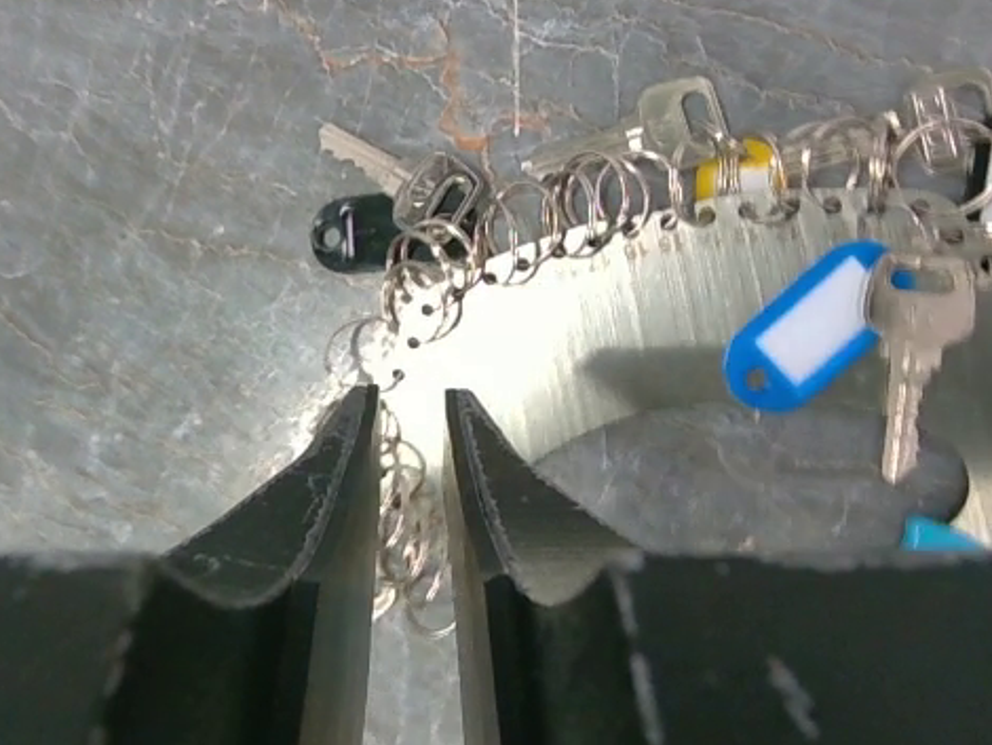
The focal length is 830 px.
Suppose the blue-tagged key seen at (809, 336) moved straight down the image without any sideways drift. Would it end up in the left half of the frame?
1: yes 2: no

2: no

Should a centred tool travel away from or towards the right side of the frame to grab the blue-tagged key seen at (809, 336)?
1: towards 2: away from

1: towards

